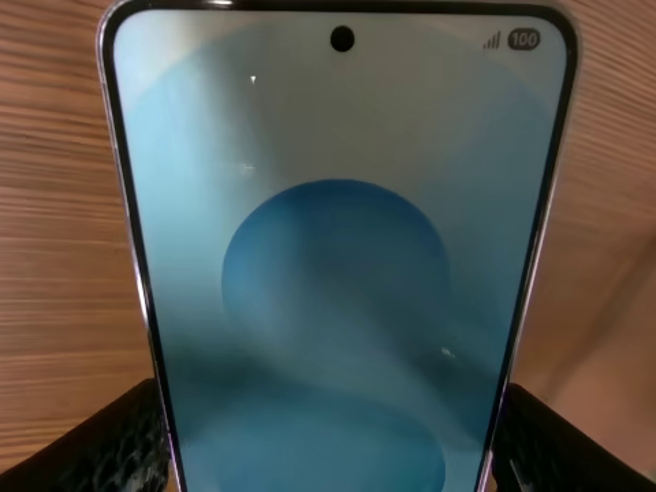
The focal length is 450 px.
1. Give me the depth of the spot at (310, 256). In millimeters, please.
It's 73 millimeters away.
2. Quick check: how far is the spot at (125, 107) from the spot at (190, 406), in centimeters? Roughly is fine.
The distance is about 5 centimeters.
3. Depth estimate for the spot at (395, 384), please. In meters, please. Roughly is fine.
The spot at (395, 384) sits about 0.08 meters away.
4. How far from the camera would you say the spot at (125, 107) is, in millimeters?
Estimated at 64 millimeters.
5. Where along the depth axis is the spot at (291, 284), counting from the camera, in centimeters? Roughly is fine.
8 centimeters.
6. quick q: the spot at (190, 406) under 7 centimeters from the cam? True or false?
False
